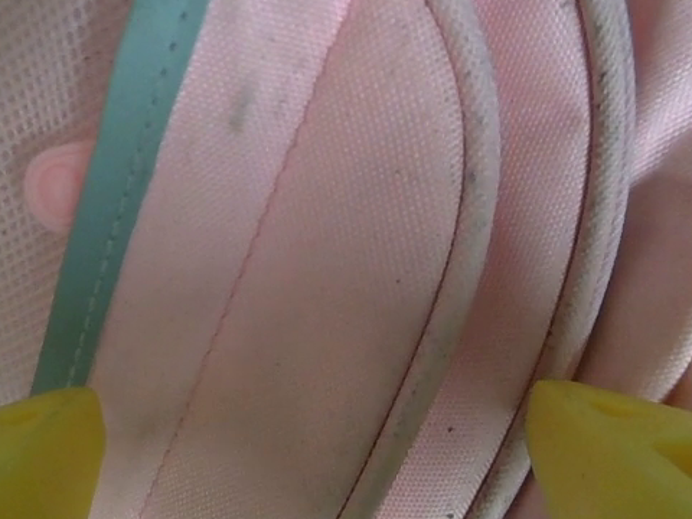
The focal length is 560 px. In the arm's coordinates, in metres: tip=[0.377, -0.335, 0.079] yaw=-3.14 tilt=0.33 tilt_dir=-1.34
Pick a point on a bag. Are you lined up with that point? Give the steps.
Bag: pixel (415, 156)
Going straight down, the gripper lands at: (314, 409)
Offset right in the image ≈ 0.015 m
Offset up in the image ≈ 0.042 m
Image right, in the arm's axes = (cos(yaw), sin(yaw)) = (cos(-3.14), sin(-3.14)) = (-1.000, -0.002)
Image up, in the arm's axes = (-sin(yaw), cos(yaw)) = (0.002, -1.000)
Move = offset right · image right + offset up · image up = 0.015 · (-1.000, -0.002) + 0.042 · (0.002, -1.000) = (-0.015, -0.042) m
Goal = tip + move = (0.377, -0.335) + (-0.015, -0.042) = (0.362, -0.377) m
Distance to move = √((-0.015)² + (-0.042)²) = 0.045 m
Lined up (within 0.02 m)? 0.045 ≥ 0.02, so no
